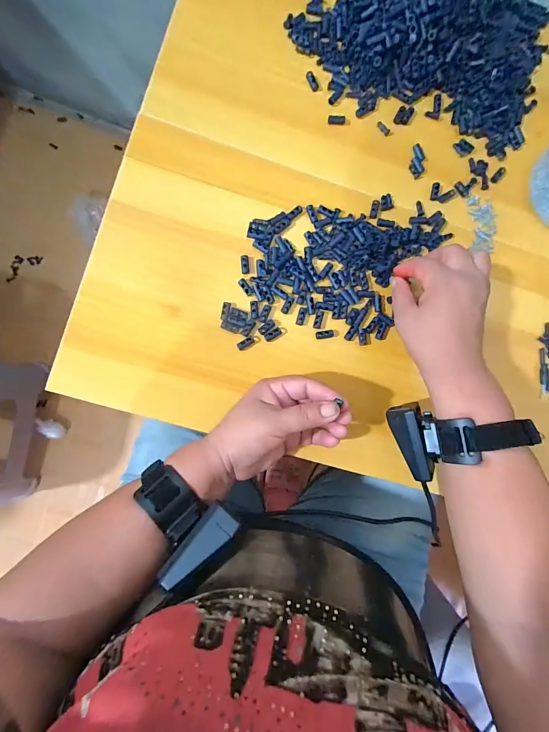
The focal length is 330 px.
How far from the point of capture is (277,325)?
34.3 centimetres

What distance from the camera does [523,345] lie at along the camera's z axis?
37.9 cm

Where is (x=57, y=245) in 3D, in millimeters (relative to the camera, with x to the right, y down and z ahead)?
(-551, -307, 842)

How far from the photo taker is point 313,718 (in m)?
0.17

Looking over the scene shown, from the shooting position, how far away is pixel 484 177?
0.38m

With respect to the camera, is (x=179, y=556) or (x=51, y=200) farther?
(x=51, y=200)

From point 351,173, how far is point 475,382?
25.4cm

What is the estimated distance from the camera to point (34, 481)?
30.03 inches

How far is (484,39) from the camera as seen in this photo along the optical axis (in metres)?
0.36

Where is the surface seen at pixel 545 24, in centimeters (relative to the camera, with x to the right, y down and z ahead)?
(31.7, -40.0, 38.8)

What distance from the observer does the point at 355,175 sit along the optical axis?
1.185 feet

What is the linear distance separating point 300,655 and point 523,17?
0.66 metres

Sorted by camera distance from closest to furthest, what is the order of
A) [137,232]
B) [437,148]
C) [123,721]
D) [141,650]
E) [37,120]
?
[123,721] → [141,650] → [137,232] → [437,148] → [37,120]

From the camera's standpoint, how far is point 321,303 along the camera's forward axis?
0.35 metres

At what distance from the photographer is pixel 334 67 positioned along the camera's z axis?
14.09 inches

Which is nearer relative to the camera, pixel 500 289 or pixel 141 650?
pixel 141 650

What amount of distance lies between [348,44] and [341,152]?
0.11m

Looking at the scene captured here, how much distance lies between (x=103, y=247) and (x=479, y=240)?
0.40m

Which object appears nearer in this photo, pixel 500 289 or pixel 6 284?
pixel 500 289

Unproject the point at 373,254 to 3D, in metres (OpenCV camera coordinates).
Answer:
(0.104, -0.118, 0.349)

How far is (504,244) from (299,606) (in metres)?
0.42

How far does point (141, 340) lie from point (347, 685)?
29.9 cm

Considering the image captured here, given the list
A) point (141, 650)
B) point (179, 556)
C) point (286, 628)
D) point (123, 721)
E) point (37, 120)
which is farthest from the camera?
point (37, 120)
